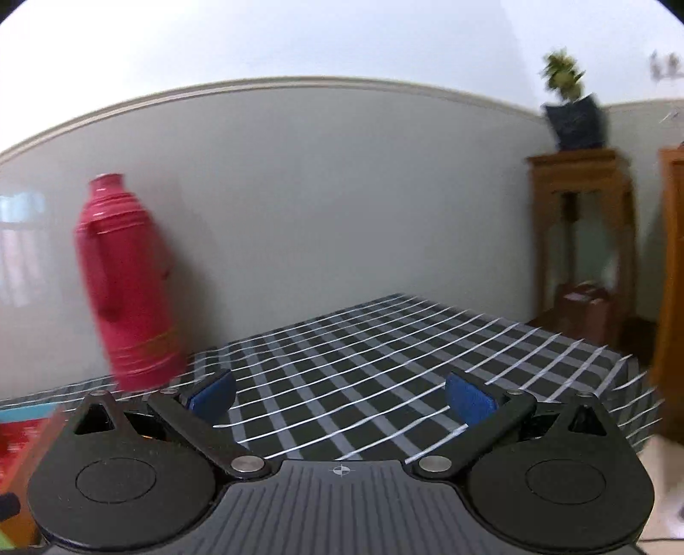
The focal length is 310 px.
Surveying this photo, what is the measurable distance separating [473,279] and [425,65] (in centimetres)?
66.5

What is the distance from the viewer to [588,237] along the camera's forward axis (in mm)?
954

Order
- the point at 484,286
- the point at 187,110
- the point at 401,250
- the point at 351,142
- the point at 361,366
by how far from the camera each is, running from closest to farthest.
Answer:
the point at 361,366 → the point at 187,110 → the point at 351,142 → the point at 401,250 → the point at 484,286

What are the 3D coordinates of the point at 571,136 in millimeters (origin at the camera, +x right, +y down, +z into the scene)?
(685, -478, 680)

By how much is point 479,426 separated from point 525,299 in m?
1.128

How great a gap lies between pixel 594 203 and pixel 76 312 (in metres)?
1.591

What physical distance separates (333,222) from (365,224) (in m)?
0.077

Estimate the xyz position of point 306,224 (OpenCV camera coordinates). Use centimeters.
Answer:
(-7.3, -15.2, 66.1)

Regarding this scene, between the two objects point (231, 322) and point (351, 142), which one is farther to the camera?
point (351, 142)

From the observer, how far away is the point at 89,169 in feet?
1.502

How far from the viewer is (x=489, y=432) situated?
0.214 feet

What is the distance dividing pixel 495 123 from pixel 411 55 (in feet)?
1.187

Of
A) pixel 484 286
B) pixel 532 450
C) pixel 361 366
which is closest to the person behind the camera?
pixel 532 450

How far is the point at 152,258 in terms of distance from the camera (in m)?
0.458

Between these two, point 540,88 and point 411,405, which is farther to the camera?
point 540,88

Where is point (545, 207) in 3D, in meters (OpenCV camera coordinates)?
(0.614, -0.267, 0.794)

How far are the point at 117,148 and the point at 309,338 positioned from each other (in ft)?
1.814

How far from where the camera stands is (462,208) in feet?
2.735

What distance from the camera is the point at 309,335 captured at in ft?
1.907

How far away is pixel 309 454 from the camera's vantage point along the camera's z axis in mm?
271

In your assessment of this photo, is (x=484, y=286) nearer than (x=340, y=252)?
No

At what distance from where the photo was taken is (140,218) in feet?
1.398

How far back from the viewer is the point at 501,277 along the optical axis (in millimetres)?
934
